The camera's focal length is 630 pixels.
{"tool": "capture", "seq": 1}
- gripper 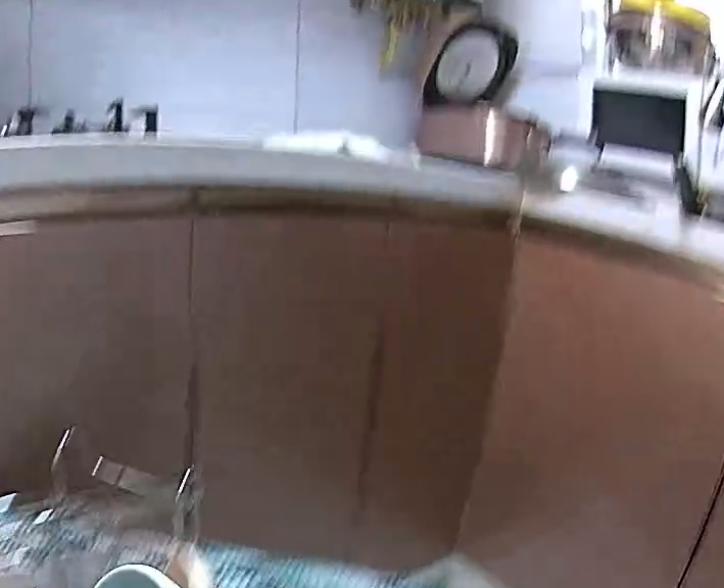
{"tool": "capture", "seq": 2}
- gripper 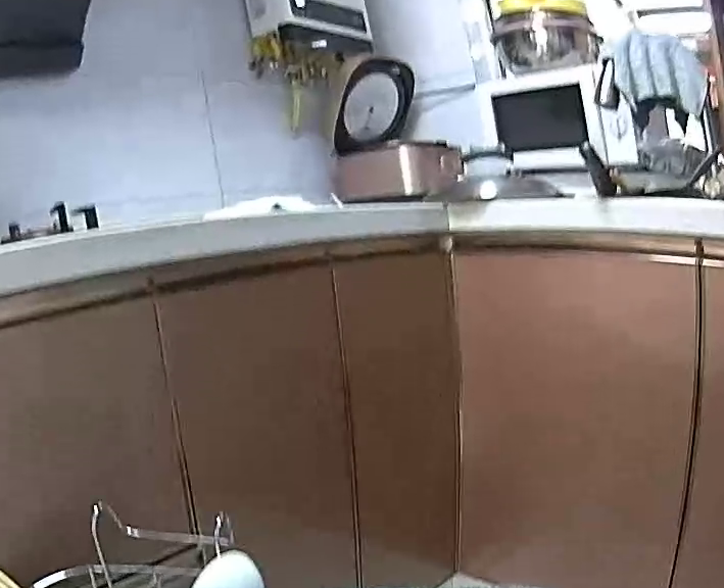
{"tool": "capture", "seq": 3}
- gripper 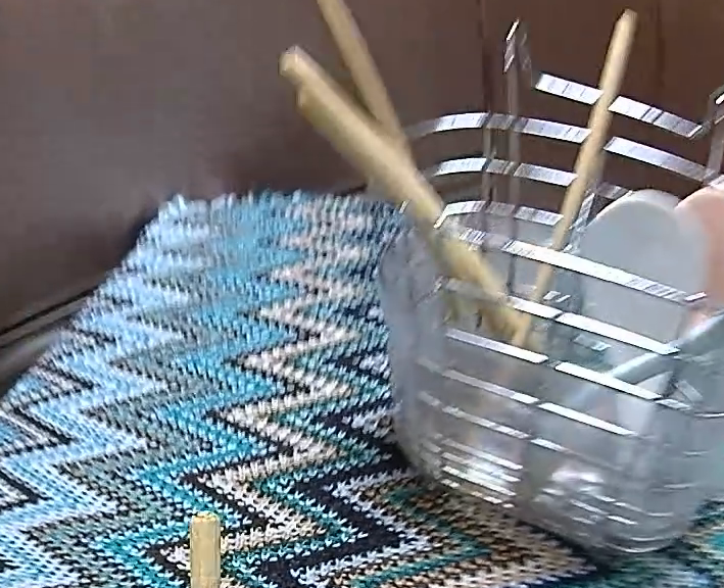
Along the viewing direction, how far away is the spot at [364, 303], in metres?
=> 0.355 meters.
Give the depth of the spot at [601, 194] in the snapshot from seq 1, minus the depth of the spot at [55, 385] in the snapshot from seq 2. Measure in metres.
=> 0.412 meters.
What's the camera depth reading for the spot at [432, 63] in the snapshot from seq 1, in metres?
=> 1.487 meters.
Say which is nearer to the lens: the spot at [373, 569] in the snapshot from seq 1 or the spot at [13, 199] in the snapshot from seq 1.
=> The spot at [13, 199] in the snapshot from seq 1.
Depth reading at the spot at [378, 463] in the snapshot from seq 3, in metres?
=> 0.266 meters.
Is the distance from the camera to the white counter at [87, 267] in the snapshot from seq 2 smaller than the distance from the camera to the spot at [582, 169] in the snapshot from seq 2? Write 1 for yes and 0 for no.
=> 1
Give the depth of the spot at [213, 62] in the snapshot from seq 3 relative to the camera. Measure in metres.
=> 0.435 meters.
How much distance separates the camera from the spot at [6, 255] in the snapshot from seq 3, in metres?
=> 0.416 meters.
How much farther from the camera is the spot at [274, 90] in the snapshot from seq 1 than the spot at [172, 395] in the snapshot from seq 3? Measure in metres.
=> 1.036 meters.
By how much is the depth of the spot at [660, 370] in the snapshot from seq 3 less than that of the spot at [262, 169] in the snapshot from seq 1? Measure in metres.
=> 0.499 meters.
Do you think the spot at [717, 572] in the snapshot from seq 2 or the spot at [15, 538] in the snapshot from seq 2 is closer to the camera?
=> The spot at [15, 538] in the snapshot from seq 2.
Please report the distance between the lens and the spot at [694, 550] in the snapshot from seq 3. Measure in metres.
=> 0.224 meters.
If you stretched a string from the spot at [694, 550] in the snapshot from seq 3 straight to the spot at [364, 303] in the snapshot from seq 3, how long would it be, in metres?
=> 0.214 meters.
